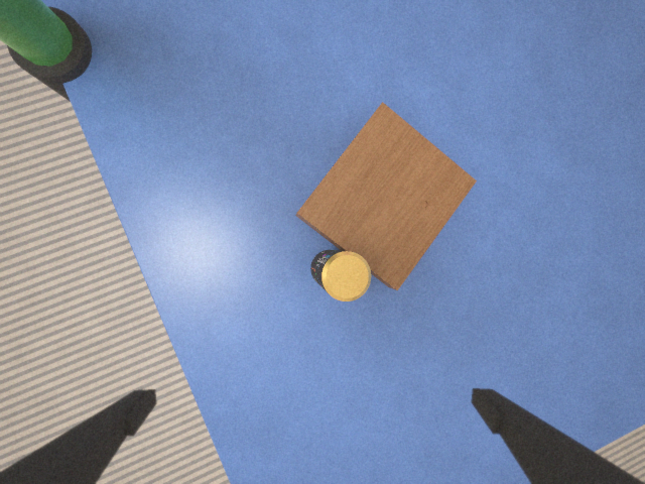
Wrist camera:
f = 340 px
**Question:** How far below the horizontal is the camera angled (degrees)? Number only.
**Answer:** 83

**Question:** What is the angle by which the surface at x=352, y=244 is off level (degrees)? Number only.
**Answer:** 0

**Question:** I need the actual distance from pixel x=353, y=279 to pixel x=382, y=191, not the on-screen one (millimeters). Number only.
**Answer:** 157

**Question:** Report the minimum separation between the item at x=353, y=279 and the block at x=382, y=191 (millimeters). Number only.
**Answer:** 4

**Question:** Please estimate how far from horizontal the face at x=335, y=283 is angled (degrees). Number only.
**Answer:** 0

